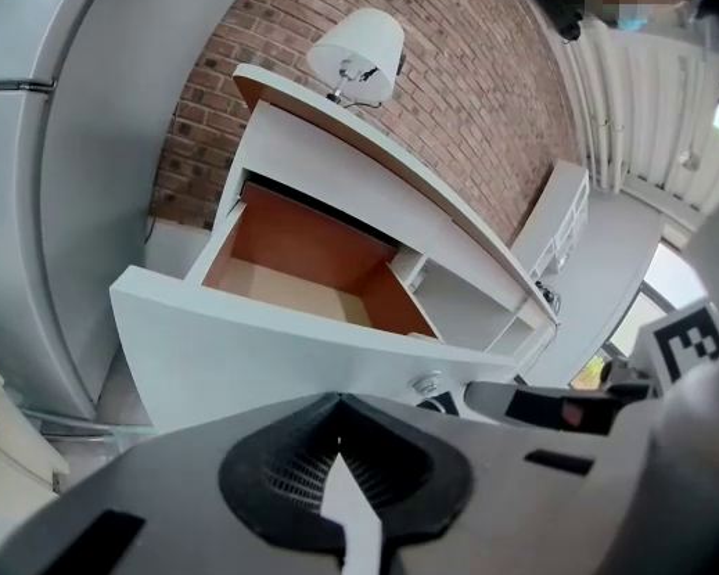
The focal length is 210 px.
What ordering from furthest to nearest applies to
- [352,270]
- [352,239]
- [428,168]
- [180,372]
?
[428,168], [352,270], [352,239], [180,372]

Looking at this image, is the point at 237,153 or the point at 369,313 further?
the point at 369,313

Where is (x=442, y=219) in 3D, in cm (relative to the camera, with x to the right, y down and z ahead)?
(13.9, -11.2, 33.0)

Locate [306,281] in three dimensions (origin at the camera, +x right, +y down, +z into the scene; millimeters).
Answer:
(-97, -10, 377)

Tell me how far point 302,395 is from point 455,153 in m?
1.221

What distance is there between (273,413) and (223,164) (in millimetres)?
794

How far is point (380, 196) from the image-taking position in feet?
0.898

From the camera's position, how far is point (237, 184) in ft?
0.698

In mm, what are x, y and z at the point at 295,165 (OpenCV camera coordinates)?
(-73, -145, 218)

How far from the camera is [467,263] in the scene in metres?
0.425

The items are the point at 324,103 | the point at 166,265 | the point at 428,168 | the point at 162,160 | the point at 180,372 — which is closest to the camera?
the point at 180,372

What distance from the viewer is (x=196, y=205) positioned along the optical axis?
0.581m

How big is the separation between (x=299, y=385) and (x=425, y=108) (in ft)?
3.597

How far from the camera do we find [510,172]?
115.4 cm

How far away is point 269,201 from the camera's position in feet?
0.831

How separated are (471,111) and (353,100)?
2.144ft

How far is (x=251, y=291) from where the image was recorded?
0.289m

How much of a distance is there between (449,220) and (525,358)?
1.557 m

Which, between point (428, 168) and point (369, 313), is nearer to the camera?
point (369, 313)

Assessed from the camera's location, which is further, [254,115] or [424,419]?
[254,115]

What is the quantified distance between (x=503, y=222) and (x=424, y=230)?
1.516 meters

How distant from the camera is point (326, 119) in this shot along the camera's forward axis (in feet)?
0.555

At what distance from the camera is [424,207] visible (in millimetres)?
306
